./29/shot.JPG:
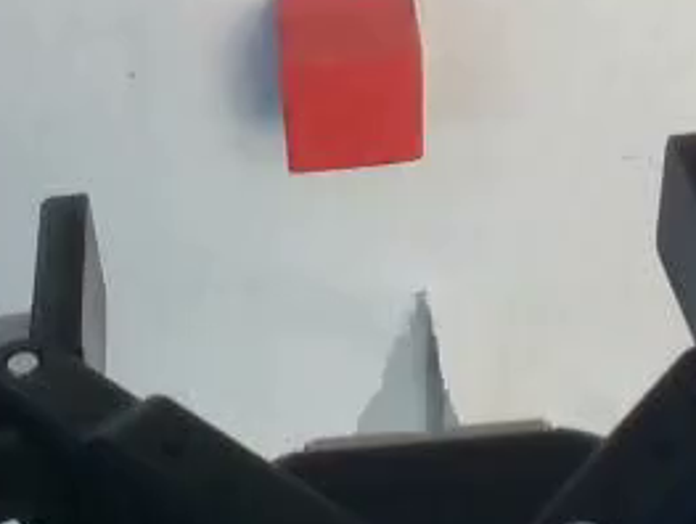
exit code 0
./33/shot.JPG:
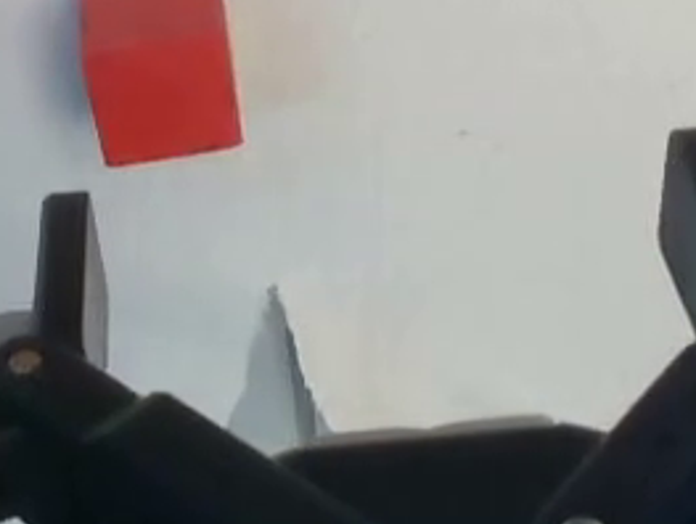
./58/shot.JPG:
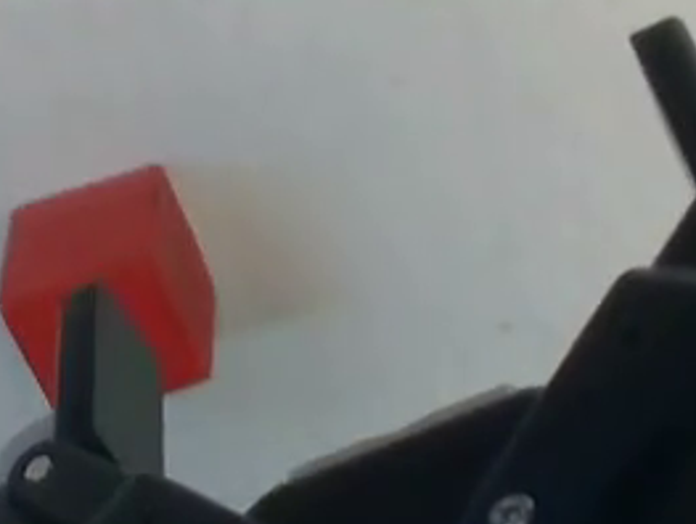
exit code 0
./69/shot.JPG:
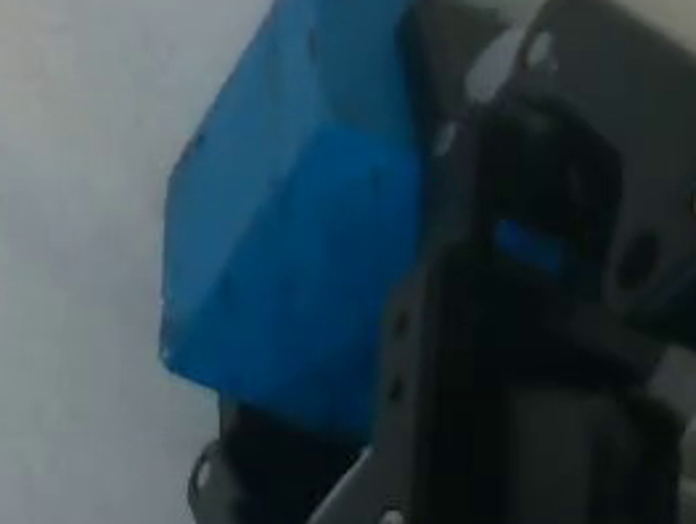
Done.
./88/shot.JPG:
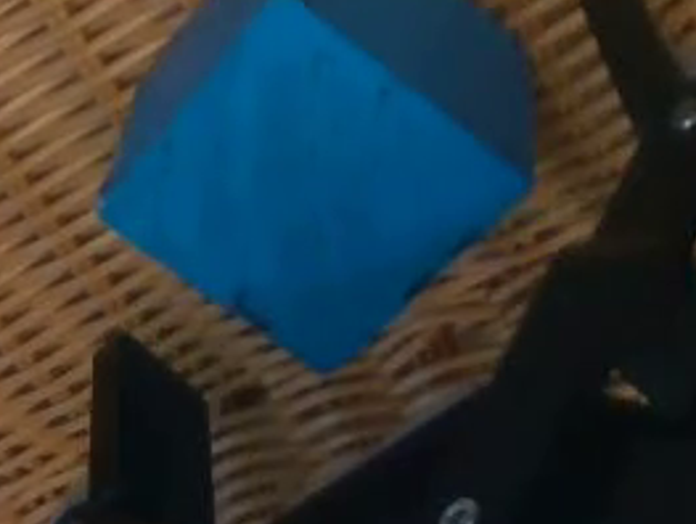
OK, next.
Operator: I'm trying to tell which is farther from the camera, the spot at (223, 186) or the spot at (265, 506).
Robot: The spot at (265, 506).
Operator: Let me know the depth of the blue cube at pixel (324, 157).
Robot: Approximately 24.5 cm.
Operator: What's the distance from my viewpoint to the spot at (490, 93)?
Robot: Approximately 26.2 cm.
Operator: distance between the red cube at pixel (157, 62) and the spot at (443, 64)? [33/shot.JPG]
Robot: Approximately 12.4 cm.
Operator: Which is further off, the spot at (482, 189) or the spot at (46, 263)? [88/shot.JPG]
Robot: The spot at (46, 263).
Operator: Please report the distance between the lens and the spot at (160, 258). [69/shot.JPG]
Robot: Approximately 28.5 cm.
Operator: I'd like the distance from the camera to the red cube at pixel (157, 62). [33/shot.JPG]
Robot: Approximately 54.1 cm.
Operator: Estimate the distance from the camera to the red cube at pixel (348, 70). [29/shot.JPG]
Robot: Approximately 57.1 cm.
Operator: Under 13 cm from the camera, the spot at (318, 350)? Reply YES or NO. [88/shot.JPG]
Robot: NO.
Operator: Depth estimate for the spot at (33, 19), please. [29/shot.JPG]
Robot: Approximately 60.6 cm.
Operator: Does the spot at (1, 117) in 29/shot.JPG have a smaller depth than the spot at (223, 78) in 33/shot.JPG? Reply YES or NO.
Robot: NO.
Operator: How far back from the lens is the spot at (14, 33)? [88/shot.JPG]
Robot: Approximately 29.5 cm.
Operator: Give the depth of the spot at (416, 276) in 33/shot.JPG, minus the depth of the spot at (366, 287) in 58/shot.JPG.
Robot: 16.8 cm.
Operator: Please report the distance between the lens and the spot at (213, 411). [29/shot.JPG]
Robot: Approximately 74.5 cm.
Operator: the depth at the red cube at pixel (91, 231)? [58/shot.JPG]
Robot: Approximately 46.5 cm.
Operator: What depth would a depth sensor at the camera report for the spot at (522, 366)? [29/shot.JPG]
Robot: Approximately 74.2 cm.
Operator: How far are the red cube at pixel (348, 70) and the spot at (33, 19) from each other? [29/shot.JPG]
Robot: Approximately 12.5 cm.
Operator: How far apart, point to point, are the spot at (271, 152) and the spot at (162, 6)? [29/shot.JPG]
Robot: Approximately 7.9 cm.
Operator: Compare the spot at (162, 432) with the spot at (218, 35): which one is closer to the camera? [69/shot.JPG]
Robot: The spot at (218, 35).
